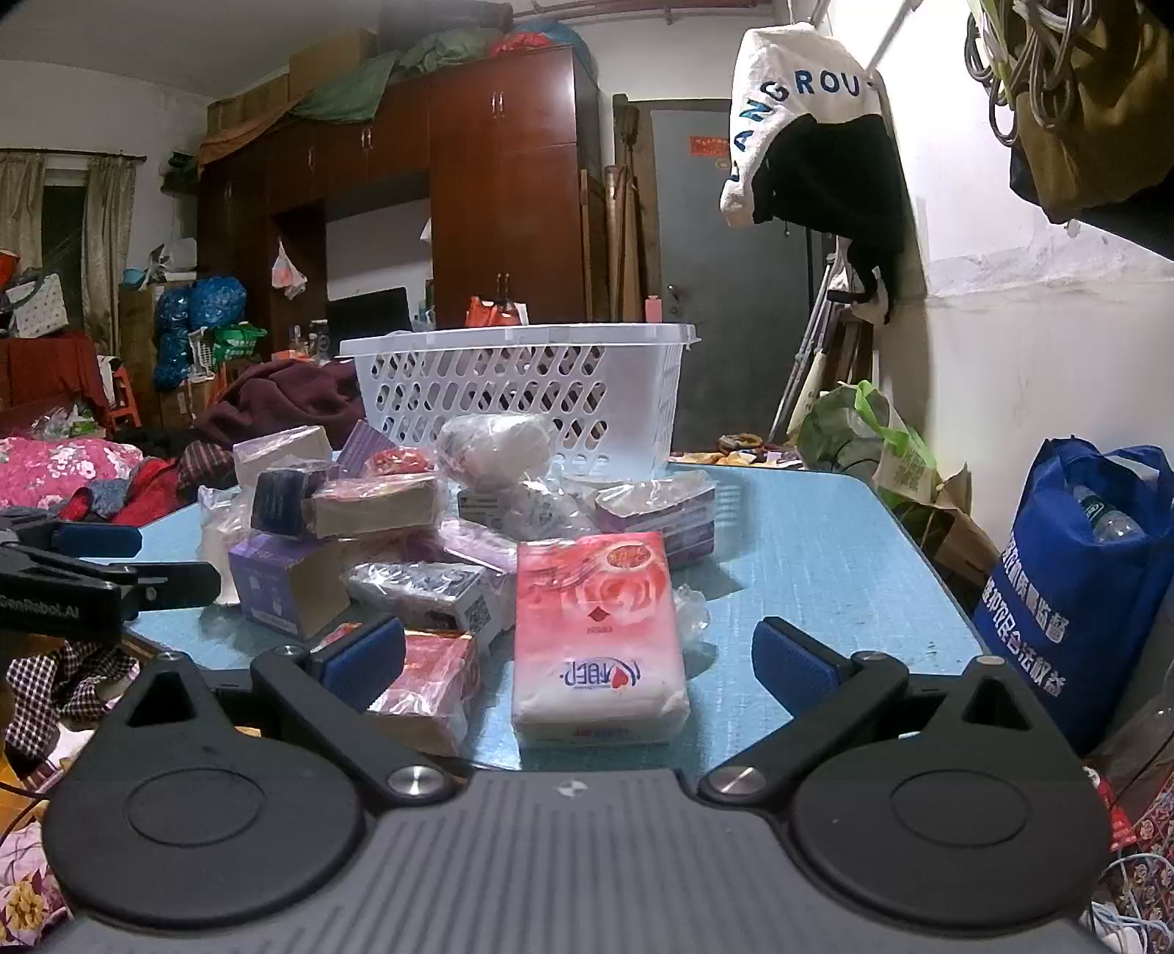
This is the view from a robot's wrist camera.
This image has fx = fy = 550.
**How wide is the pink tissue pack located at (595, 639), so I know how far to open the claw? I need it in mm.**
About 54 mm, judging by the image.

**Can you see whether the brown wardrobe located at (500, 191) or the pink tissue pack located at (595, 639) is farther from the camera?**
Farther: the brown wardrobe

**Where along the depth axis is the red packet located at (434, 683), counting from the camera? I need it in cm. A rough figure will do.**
Estimated at 16 cm.

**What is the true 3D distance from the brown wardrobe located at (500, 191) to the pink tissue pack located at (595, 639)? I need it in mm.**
It's about 2683 mm.

